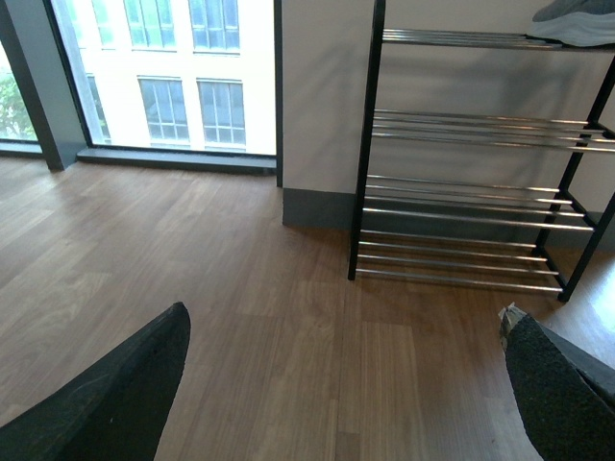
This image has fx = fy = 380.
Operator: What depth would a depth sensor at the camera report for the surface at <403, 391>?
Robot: approx. 66.0 centimeters
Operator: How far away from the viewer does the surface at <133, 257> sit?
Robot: approx. 97.8 centimeters
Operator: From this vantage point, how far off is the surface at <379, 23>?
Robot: approx. 60.2 centimeters
